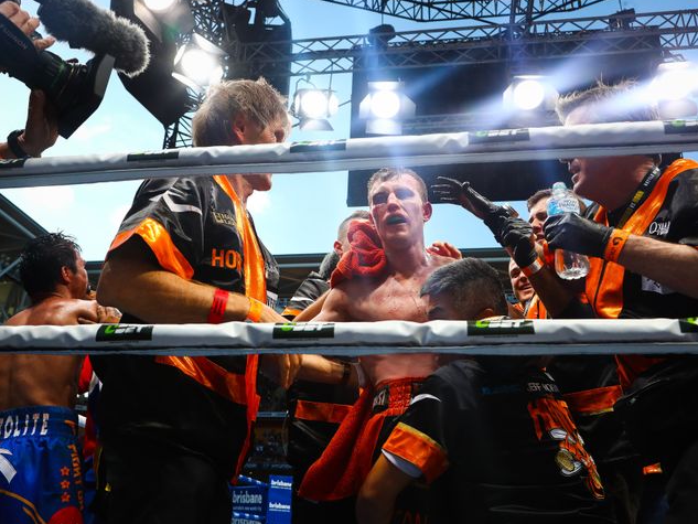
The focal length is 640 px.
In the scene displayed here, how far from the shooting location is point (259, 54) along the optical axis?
9.69 meters

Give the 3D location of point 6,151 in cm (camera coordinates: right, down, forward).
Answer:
(-103, -33, 194)

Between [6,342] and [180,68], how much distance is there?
806 cm

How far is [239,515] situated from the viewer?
15.4 ft

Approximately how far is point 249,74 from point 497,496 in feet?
29.1

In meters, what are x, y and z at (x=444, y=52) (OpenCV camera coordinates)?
(1.45, -3.16, 9.58)

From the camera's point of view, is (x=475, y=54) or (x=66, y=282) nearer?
(x=66, y=282)

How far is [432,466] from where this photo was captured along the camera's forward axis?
174cm

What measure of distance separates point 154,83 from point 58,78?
716cm

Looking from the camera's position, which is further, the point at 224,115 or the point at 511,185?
the point at 511,185

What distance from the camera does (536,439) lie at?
174cm

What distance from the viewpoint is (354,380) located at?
256 cm

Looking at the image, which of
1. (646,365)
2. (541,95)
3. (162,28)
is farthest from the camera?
(541,95)

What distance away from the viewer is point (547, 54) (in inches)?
359

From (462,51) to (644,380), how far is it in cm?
880

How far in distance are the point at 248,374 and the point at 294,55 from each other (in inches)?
337

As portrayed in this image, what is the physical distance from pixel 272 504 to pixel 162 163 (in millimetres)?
4447

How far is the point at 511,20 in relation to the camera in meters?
9.06

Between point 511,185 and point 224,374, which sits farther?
point 511,185

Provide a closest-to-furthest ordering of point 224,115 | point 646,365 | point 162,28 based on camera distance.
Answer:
point 646,365
point 224,115
point 162,28

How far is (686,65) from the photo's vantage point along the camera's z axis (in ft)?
28.5

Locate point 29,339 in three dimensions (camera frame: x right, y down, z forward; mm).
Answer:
(-657, 159, 1323)

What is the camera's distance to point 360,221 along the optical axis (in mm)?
2808
